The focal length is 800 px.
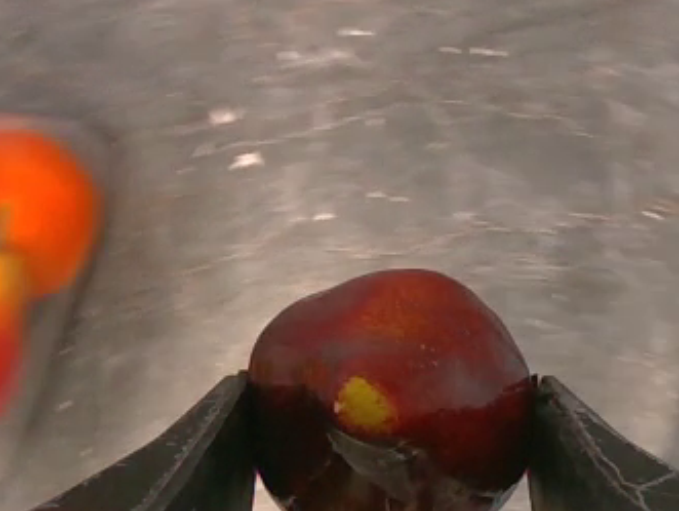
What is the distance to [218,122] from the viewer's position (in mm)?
387

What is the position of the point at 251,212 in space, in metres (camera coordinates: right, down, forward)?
(-0.041, -0.020, 0.381)

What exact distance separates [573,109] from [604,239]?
57mm

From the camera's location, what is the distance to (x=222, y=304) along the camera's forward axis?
1.260 feet

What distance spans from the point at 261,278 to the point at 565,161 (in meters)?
0.15

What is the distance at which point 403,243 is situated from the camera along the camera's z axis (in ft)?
1.18

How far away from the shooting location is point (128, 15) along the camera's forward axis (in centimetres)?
40.3

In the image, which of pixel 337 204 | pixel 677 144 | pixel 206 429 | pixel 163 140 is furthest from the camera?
pixel 163 140

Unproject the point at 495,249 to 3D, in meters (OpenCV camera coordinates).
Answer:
(0.068, -0.003, 0.345)

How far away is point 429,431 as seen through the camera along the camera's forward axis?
120 mm

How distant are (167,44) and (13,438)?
0.21 meters

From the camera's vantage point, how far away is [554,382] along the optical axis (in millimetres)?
135

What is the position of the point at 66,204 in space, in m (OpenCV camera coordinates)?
(-0.120, -0.022, 0.365)

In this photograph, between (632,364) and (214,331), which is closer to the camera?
(632,364)

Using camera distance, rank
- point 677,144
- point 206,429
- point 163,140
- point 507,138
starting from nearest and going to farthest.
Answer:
1. point 206,429
2. point 677,144
3. point 507,138
4. point 163,140

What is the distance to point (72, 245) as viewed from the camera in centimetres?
37.0

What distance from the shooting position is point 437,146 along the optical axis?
1.163 feet

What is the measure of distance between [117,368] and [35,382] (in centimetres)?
4.6

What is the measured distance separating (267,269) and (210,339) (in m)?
0.04

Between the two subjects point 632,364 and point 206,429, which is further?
point 632,364

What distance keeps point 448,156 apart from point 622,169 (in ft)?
0.24

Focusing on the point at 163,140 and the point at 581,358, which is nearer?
the point at 581,358

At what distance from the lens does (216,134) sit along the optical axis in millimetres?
387
